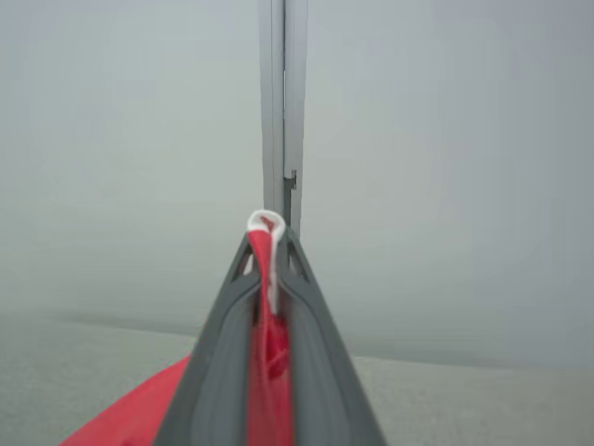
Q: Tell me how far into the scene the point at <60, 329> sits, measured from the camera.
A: 35.3 cm
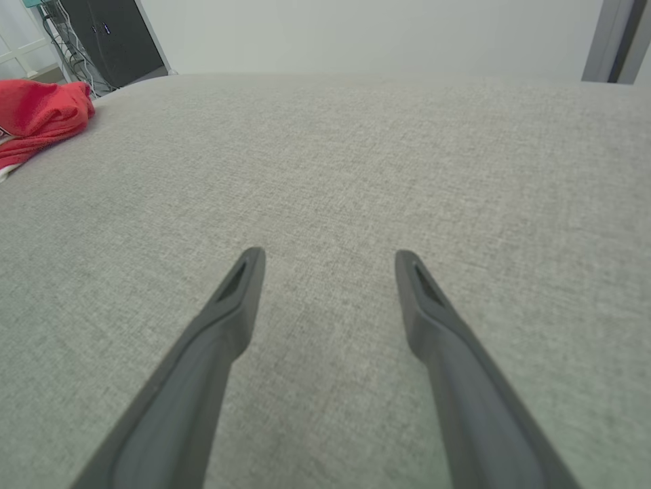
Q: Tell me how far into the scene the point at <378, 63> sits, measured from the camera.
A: 60.4 cm
